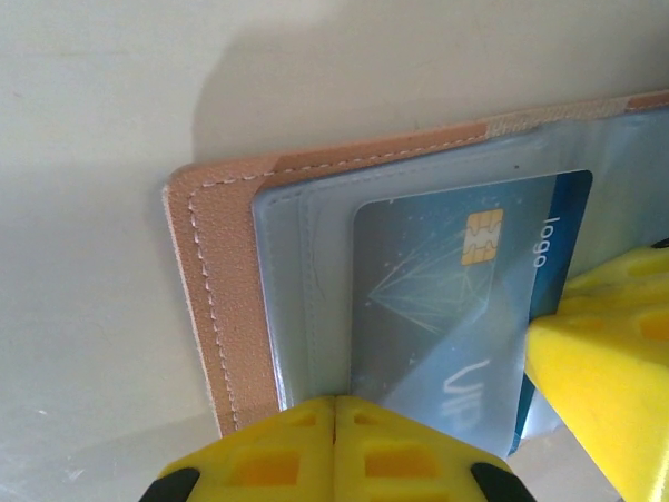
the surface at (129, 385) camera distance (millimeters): 79
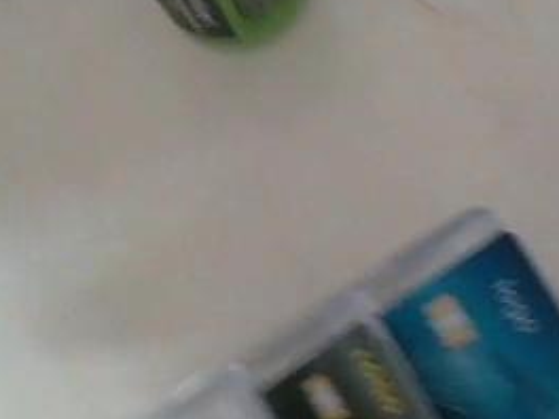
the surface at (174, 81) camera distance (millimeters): 262
